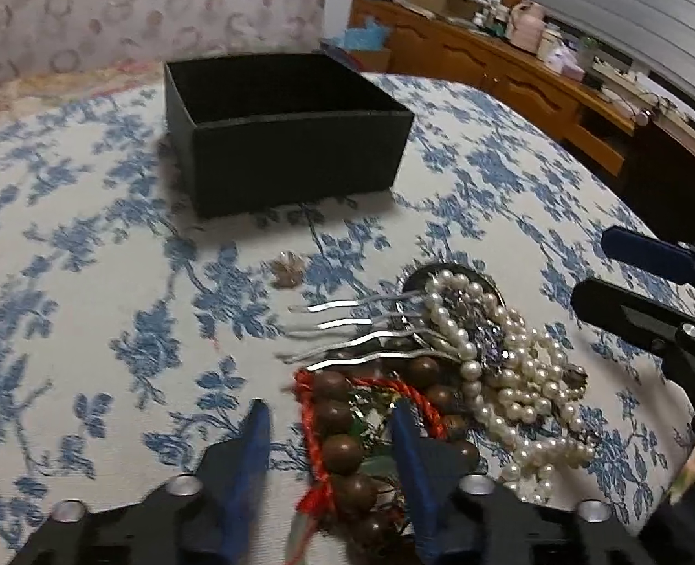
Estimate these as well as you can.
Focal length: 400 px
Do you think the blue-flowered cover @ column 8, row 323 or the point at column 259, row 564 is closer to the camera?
That would be the point at column 259, row 564.
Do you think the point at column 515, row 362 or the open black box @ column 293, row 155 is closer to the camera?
That would be the point at column 515, row 362.
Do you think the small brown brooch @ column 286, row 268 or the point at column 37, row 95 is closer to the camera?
That would be the small brown brooch @ column 286, row 268.
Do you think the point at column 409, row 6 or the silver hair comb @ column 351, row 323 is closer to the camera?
That would be the silver hair comb @ column 351, row 323.
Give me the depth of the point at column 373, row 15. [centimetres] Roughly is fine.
Around 184 centimetres.
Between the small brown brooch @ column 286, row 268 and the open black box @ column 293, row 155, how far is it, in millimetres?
Approximately 63 millimetres.
